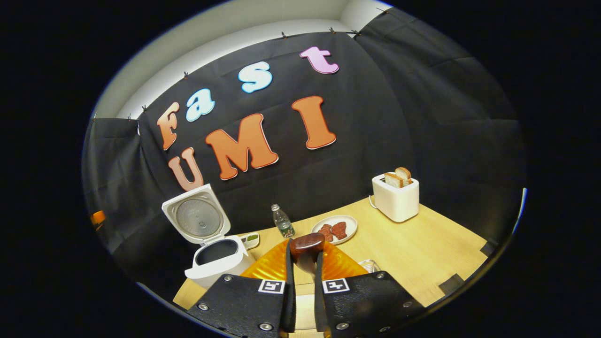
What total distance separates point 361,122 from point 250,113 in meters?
0.581

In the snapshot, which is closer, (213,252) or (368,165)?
(213,252)

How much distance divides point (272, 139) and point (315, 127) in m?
0.227

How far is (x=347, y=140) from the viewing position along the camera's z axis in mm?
731

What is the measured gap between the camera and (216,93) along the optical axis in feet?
2.140

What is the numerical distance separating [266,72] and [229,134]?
1.459 feet

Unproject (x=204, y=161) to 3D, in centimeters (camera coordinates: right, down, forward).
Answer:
(-57.3, -7.0, 74.0)

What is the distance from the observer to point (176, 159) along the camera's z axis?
28.51 inches

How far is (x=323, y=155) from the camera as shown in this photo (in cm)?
74.9

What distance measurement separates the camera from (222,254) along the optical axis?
43.7cm

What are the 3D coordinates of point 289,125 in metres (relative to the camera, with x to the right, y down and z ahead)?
(-0.063, -0.264, 0.713)

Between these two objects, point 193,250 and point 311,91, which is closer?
point 311,91

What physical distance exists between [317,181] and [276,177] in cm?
21.4

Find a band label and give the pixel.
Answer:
[285,230]

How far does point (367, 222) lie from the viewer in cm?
55.1

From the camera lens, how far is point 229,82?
25.28 inches

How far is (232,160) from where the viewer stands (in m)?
0.743

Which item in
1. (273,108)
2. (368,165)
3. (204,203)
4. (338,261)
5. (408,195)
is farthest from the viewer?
(368,165)
